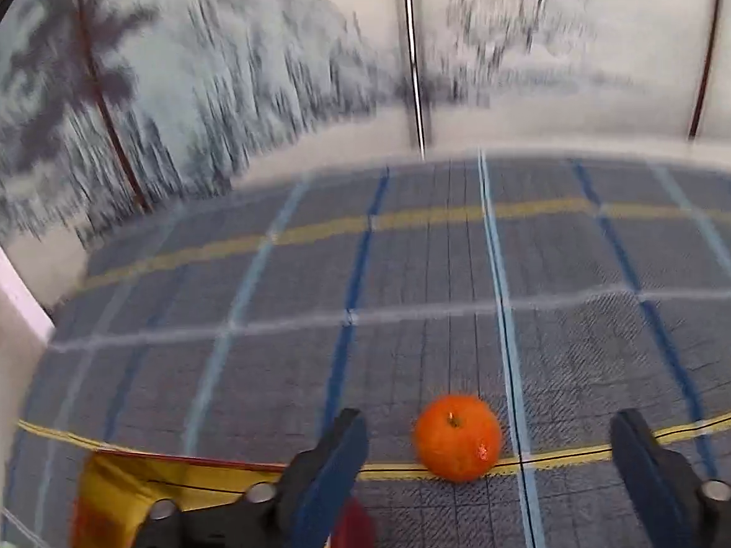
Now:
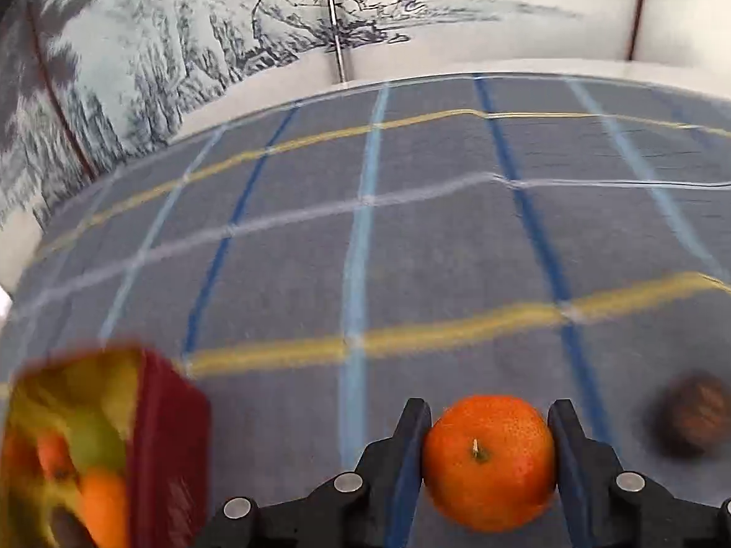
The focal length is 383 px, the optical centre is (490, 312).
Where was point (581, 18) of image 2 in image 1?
[653, 93]
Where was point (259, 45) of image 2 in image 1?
[336, 94]
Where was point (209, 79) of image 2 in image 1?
[281, 123]
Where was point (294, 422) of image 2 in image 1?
[471, 539]
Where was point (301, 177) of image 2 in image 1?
[420, 265]
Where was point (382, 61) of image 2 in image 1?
[462, 127]
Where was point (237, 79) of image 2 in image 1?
[311, 128]
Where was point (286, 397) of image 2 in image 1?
[459, 515]
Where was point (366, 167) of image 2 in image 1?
[494, 263]
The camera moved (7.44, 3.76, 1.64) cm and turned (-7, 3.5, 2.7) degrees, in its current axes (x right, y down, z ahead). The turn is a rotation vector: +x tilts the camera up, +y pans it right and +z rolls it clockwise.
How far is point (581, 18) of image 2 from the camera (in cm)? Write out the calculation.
In image 1: (653, 93)
Lens distortion: too large to triangulate
Estimated depth ≈ 47.2 cm
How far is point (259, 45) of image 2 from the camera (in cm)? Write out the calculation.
In image 1: (336, 94)
Lens distortion: too large to triangulate
Estimated depth ≈ 37.1 cm
